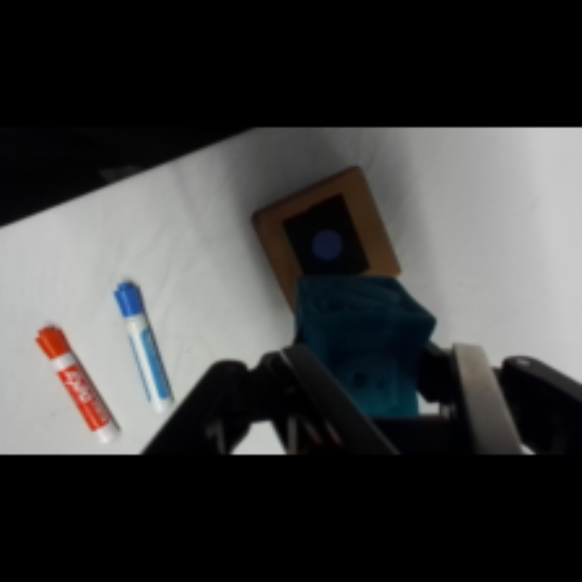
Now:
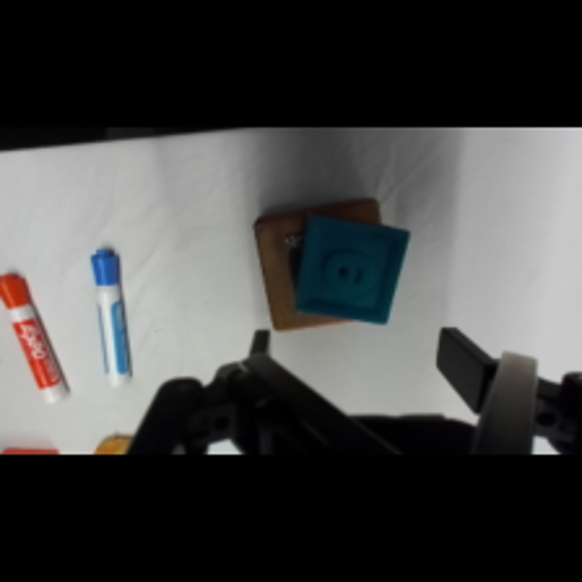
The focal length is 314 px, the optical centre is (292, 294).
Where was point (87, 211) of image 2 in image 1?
[102, 253]
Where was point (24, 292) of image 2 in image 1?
[62, 341]
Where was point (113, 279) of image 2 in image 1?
[137, 308]
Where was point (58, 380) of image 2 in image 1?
[107, 419]
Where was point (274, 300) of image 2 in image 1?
[287, 286]
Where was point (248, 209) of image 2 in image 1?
[244, 212]
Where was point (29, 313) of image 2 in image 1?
[70, 359]
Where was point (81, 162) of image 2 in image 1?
[89, 210]
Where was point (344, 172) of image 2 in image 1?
[324, 154]
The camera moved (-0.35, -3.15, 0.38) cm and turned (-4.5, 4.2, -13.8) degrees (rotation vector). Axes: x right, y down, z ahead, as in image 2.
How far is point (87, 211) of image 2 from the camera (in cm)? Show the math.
Same point in image 1: (102, 253)
Lens distortion: small
Corrected for the turn = (102, 253) rotated by (4.5, -4.2, 13.8) degrees = (85, 175)
Parallax in y = 175 - 211 = -36 px
Pixels from centre = 175 - 294 = -119 px
Depth = (focal length * move down - pixels from centre * move ahead) / parallax = (314 * (-3.15) - (-119) * 0.38) / (-36) = (-989.1 - (-45.22)) / (-36) = -943.88 / (-36) = 26.2 cm
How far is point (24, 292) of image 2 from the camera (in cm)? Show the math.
Same point in image 1: (62, 341)
Lens distortion: small
Corrected for the turn = (62, 341) rotated by (4.5, -4.2, 13.8) degrees = (23, 256)
Parallax in y = 256 - 292 = -36 px
Pixels from centre = 256 - 294 = -38 px
Depth = (focal length * move down - pixels from centre * move ahead) / parallax = (314 * (-3.15) - (-38) * 0.38) / (-36) = (-989.1 - (-14.44)) / (-36) = -974.66 / (-36) = 27.1 cm
